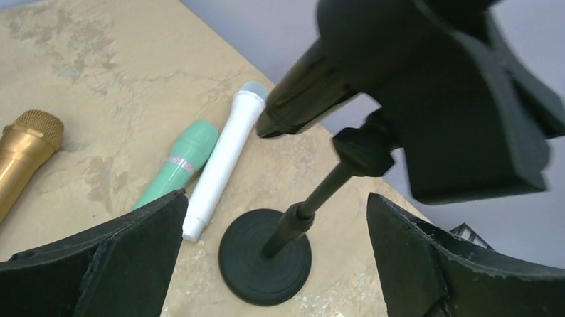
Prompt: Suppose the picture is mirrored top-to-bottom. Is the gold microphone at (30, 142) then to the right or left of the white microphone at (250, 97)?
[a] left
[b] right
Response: a

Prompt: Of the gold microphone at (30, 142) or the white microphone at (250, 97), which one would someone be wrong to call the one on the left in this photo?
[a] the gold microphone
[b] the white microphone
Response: b

